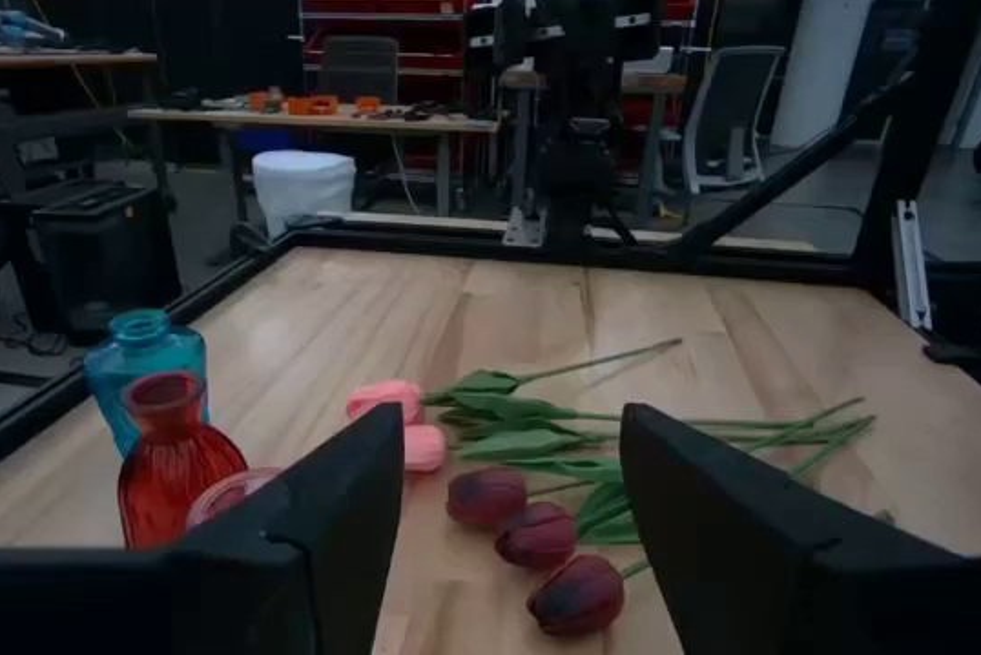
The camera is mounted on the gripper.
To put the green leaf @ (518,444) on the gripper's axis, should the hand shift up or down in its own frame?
down
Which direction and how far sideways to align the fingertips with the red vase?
0.145 m left
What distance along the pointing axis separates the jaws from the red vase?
0.143 m
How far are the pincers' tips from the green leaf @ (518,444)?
0.311 m
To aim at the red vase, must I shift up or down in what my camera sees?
down
